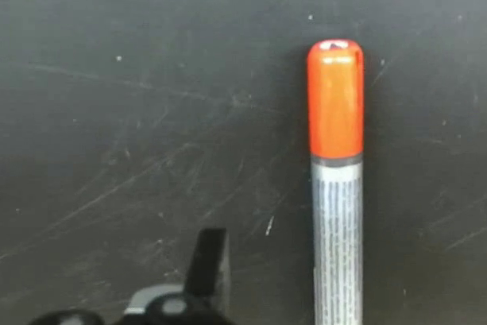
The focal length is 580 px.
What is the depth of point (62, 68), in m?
0.197
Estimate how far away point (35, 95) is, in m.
0.201
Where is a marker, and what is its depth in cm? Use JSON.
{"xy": [334, 56], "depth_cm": 18.2}
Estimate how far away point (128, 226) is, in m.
0.225
